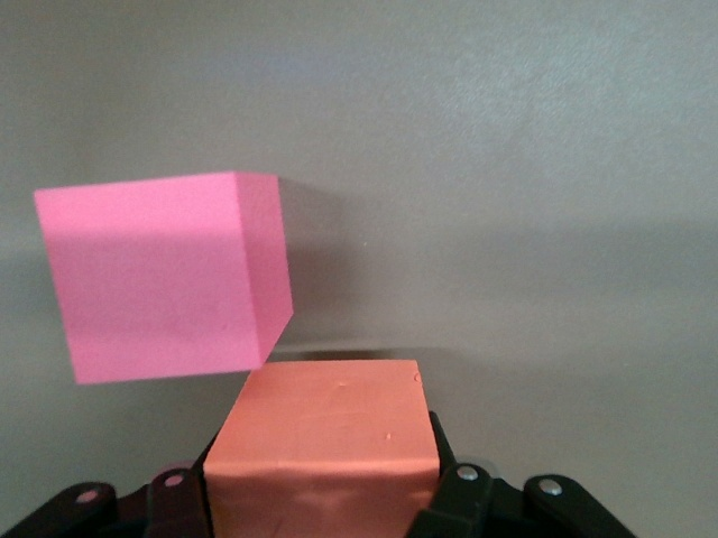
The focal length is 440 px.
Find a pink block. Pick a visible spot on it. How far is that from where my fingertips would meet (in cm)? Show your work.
Where the fingertips would meet: at (332, 428), depth: about 16.4 cm
Pink block: at (171, 275), depth: about 12.7 cm
Ahead = object depth - fingertip depth = 12.7 - 16.4 = -3.7 cm
Right of the fingertips: about -4.5 cm
Down from the fingertips: about -5.8 cm
Straight-line distance = sqrt(ahead^2 + right^2 + down^2) = sqrt((-3.7)^2 + (-4.5)^2 + (-5.8)^2) = 8.2 cm
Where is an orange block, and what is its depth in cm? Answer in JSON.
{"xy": [322, 451], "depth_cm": 11.3}
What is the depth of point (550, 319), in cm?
19.1
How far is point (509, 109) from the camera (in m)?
0.174
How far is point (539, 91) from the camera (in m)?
0.172
